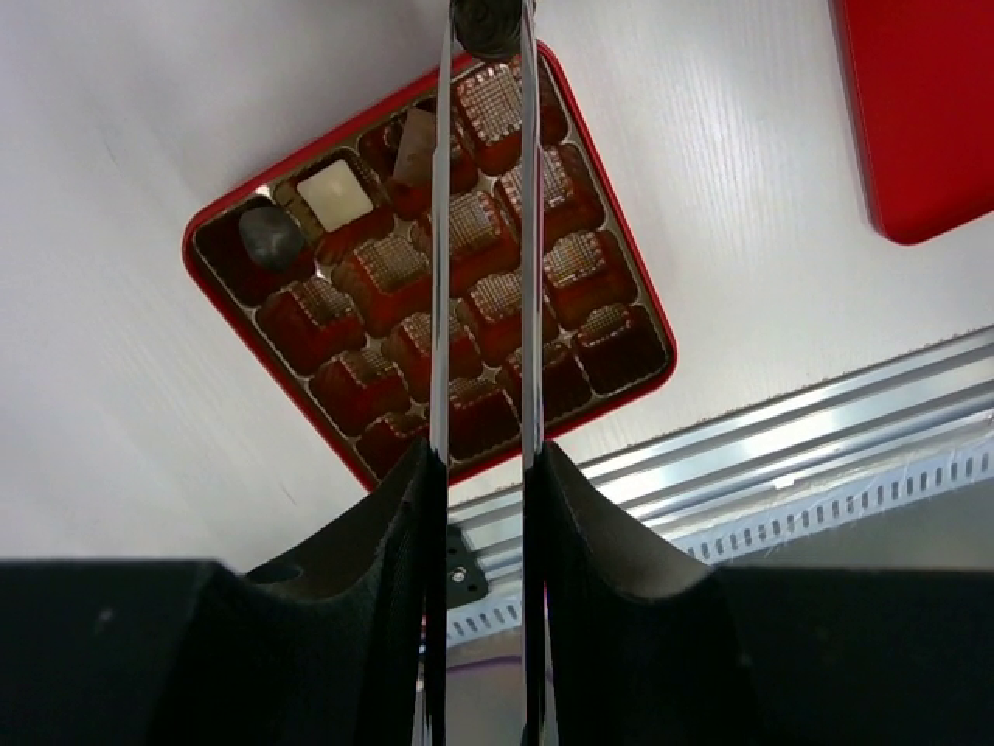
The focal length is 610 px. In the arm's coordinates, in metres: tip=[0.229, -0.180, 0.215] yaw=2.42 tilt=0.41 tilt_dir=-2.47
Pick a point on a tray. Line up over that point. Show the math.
Tray: at (497, 296)
Where the gripper would land: (459, 244)
Error right in the image ≈ 0.018 m
Error up in the image ≈ -0.022 m
Image right, in the arm's axes = (cos(yaw), sin(yaw)) = (cos(2.42), sin(2.42)) = (-0.751, 0.661)
Image up, in the arm's axes = (-sin(yaw), cos(yaw)) = (-0.661, -0.751)
Move = error right × image right + error up × image up = 0.018 × (-0.751, 0.661) + (-0.022) × (-0.661, -0.751) = (0.001, 0.028) m
Target = tip + move = (0.229, -0.180) + (0.001, 0.028) = (0.230, -0.152) m
Distance to move = √(0.001² + 0.028²) = 0.028 m
Lined up before the move (within 0.02 m)? 0.028 ≥ 0.02, so no
